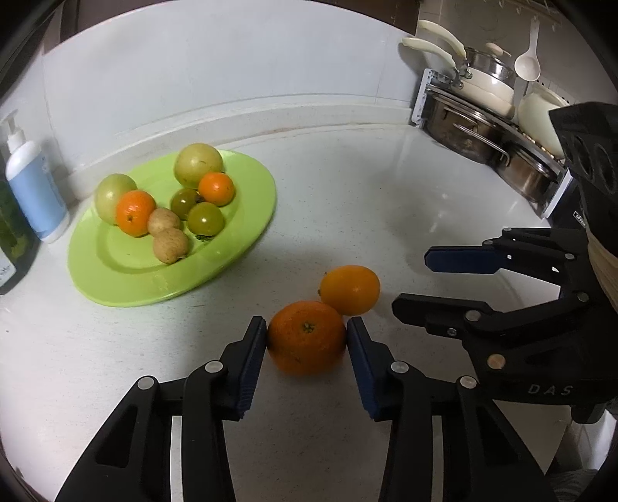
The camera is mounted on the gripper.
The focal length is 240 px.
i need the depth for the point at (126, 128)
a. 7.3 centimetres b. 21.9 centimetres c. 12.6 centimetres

b

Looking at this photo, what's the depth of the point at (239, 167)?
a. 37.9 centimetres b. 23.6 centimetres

b

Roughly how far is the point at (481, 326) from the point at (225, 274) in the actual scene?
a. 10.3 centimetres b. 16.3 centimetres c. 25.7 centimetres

b

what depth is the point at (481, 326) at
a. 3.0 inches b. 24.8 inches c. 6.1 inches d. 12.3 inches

a

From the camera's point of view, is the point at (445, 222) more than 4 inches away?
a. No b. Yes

b

